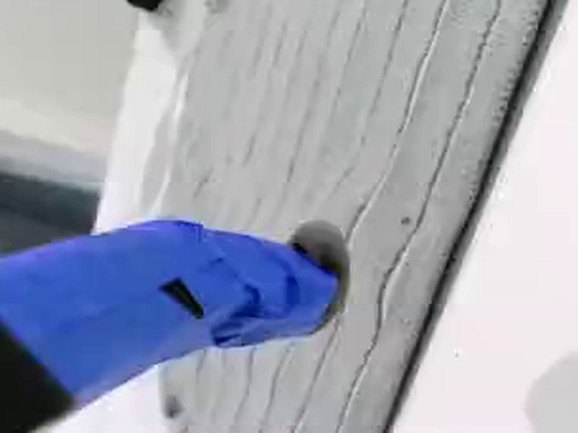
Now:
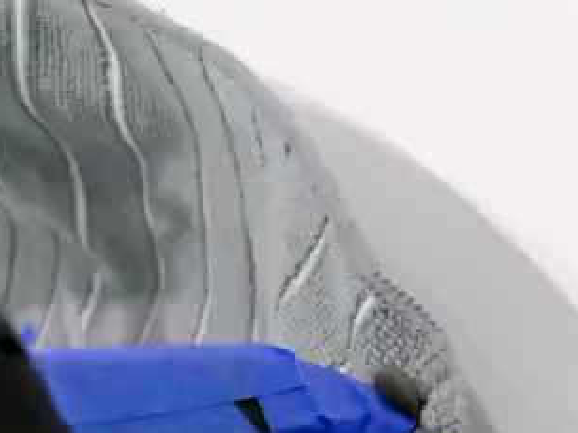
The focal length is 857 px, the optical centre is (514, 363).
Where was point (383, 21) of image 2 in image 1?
out of view
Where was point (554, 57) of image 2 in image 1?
out of view
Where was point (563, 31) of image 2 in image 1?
out of view
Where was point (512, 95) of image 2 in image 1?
out of view
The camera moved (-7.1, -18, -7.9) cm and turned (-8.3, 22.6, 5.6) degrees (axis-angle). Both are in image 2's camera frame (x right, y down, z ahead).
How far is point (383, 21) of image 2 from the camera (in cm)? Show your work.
Same point in image 1: out of view, so can't triangulate
Depth by eye ~ 23.9 cm
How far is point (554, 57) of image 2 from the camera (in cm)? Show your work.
Same point in image 1: out of view, so can't triangulate
Depth by eye ~ 21.5 cm
